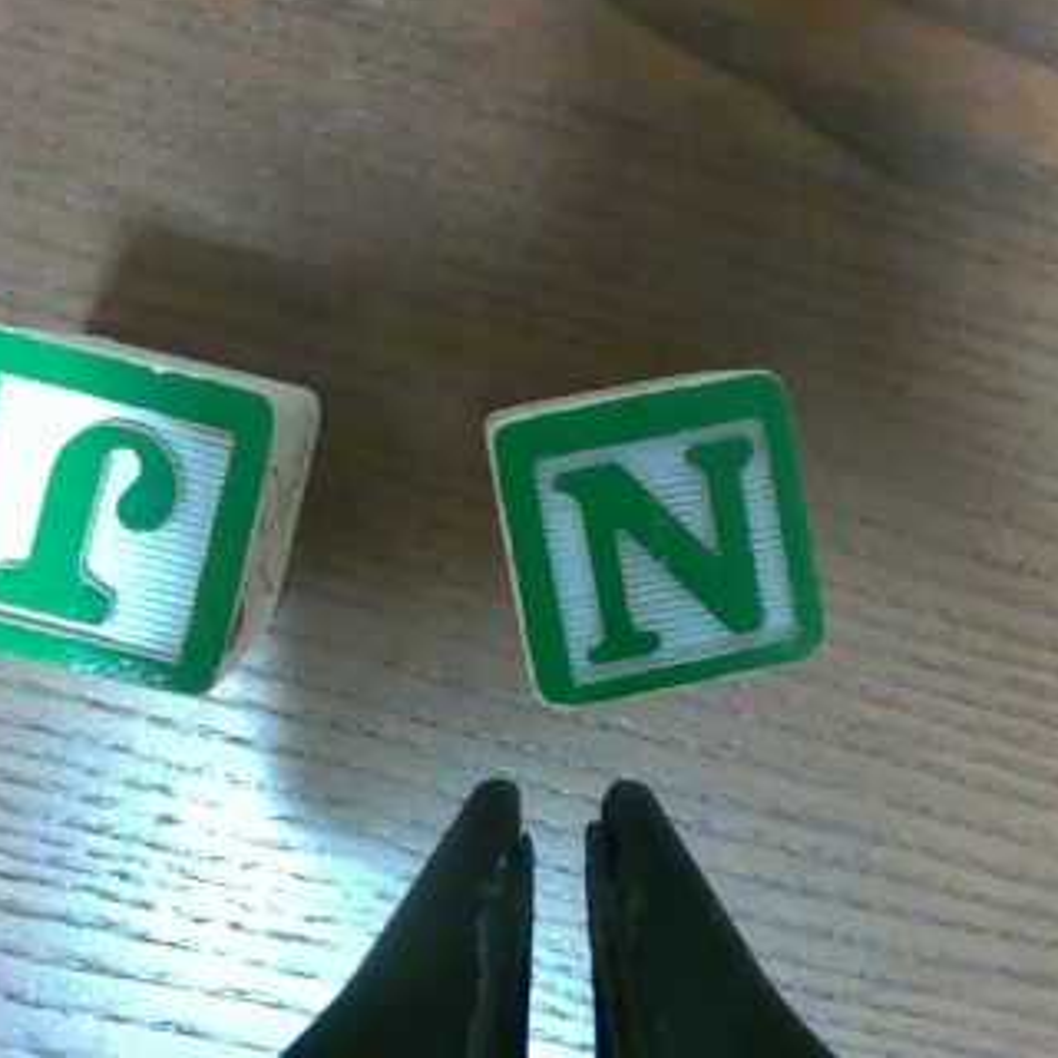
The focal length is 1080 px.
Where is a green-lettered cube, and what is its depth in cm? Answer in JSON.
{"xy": [649, 467], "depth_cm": 10.3}
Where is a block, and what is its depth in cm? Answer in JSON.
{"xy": [120, 467], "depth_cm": 10.0}
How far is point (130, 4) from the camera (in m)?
0.127
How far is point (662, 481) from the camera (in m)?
0.103
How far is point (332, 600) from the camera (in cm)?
13.3
